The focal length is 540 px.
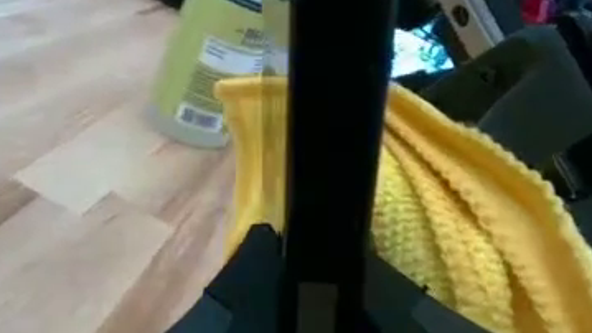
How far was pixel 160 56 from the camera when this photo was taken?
499 millimetres

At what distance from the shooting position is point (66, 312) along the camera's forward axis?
0.232 metres

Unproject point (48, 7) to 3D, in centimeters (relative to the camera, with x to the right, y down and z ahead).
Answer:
(-23.0, -14.8, 47.5)

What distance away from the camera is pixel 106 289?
0.253 m

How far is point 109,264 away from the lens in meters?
0.267

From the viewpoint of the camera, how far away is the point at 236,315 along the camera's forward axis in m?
0.068

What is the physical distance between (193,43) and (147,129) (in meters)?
0.080

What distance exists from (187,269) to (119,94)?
7.14 inches

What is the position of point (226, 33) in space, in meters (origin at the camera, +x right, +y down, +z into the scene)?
(-0.045, -0.085, 0.339)

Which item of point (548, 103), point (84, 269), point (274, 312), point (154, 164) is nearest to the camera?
point (274, 312)

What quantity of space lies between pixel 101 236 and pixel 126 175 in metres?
0.061

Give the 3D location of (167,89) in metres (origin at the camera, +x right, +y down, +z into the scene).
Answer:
(-0.091, -0.054, 0.368)

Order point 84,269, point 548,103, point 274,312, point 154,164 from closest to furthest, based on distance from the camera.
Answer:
point 274,312 → point 548,103 → point 84,269 → point 154,164

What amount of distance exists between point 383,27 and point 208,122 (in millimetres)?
328

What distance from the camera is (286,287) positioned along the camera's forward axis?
0.233 ft

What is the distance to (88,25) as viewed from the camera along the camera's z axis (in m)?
0.483

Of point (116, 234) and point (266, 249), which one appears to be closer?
point (266, 249)

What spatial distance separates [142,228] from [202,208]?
5.0 centimetres

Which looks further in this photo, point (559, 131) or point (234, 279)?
point (559, 131)

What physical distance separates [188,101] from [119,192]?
86mm

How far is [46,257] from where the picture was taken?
0.821 feet

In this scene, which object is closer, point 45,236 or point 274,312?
point 274,312

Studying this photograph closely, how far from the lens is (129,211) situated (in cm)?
30.6
